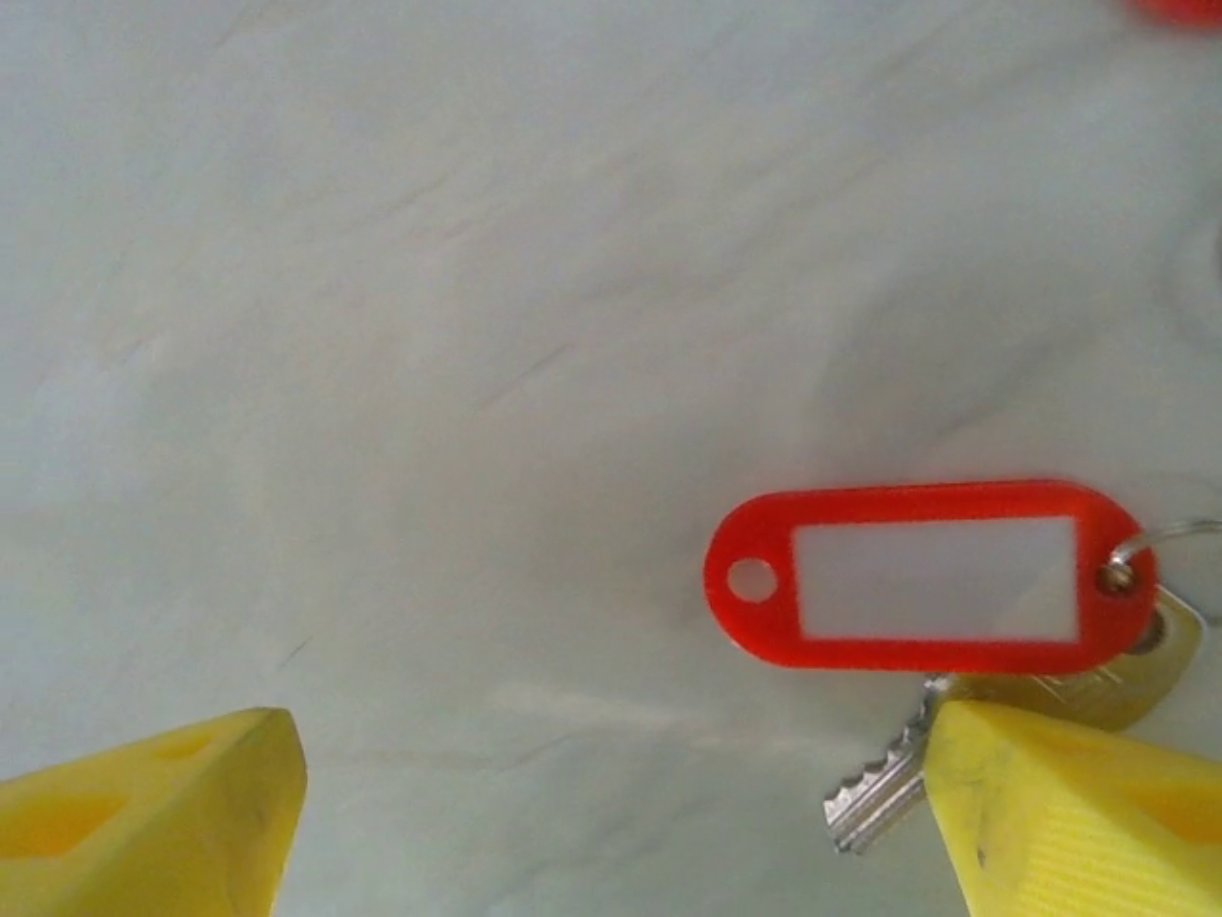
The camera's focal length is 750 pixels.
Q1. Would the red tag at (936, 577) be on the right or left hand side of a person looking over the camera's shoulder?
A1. right

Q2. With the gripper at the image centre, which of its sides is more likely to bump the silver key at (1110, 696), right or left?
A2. right

